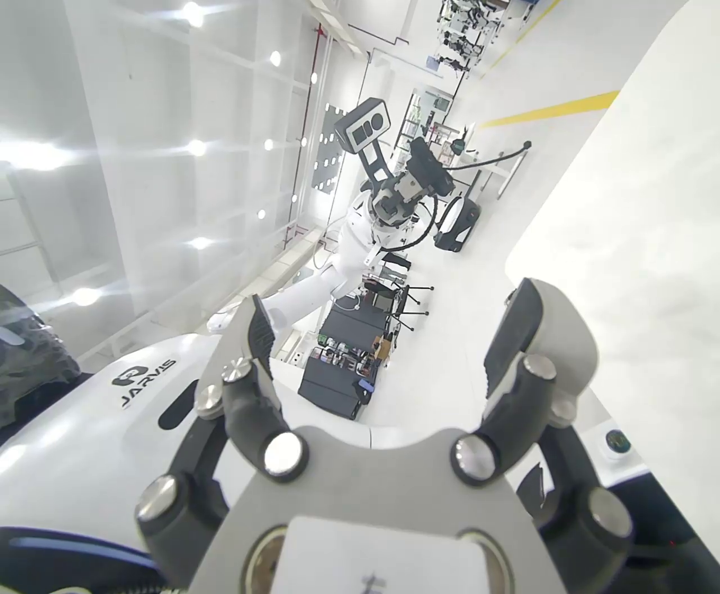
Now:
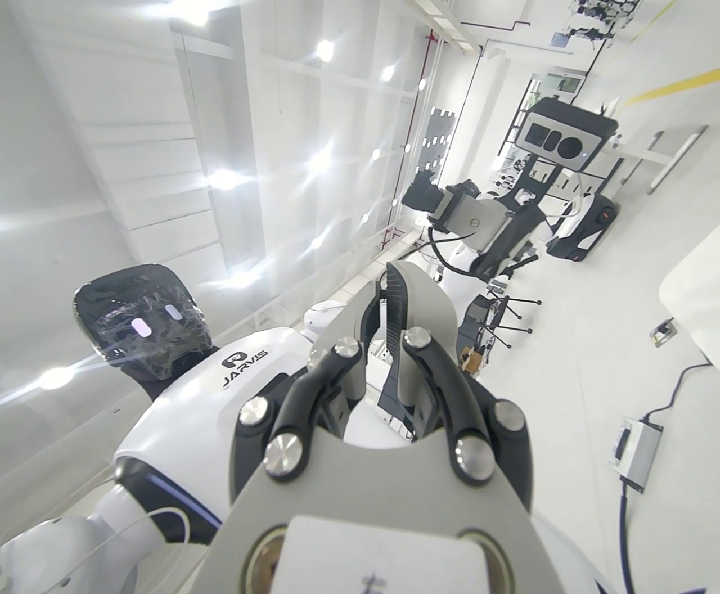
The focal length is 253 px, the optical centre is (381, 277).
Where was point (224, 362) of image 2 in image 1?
[115, 381]
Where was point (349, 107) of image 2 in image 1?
[230, 86]
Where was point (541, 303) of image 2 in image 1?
[434, 289]
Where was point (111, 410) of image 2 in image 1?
out of view
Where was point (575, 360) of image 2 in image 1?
[460, 331]
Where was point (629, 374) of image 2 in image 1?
[493, 334]
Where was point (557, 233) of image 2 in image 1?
[441, 229]
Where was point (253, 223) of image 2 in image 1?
[97, 218]
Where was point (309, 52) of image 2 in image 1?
[171, 10]
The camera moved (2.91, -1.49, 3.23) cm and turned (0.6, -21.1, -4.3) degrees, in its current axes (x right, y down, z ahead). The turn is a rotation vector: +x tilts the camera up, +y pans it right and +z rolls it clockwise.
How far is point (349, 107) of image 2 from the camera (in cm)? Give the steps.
In image 1: (230, 86)
Lens distortion: small
Corrected for the turn = (230, 86) rotated by (-0.6, 21.1, 4.3) degrees = (350, 107)
Parallax in x = 350 - 349 = 1 px, too small to triangulate
Depth: about 552.0 cm
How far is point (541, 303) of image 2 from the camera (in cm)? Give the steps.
In image 1: (434, 289)
Lens distortion: small
Corrected for the turn = (434, 289) rotated by (-0.6, 21.1, 4.3) degrees = (543, 302)
Parallax in x = 543 - 541 = 2 px, too small to triangulate
Depth: about 312.5 cm
